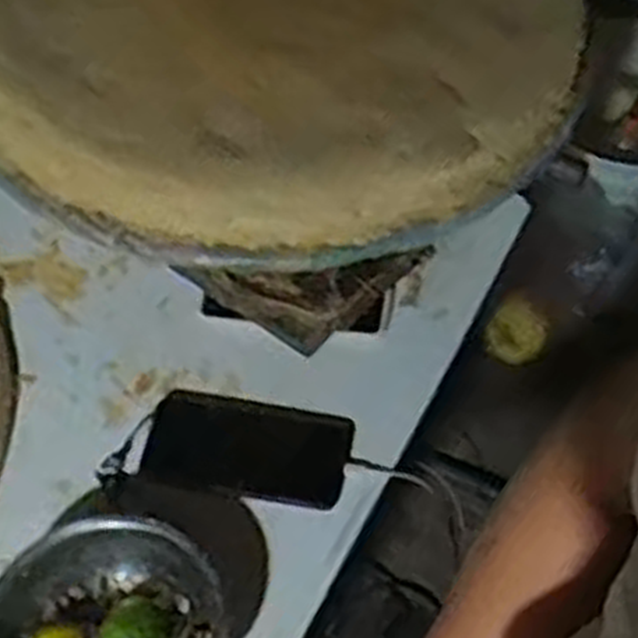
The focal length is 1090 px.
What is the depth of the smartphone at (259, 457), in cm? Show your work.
Opposite edges: (148, 432), (346, 466)
Real span across the line of sight ≈ 16.4 cm
Apparent span = √((346 − 148)² + (466 − 432)²) = 201 px
Distance = focal length × real span / apparent span = 1090 × 16.4 / 201 = 88.9 cm
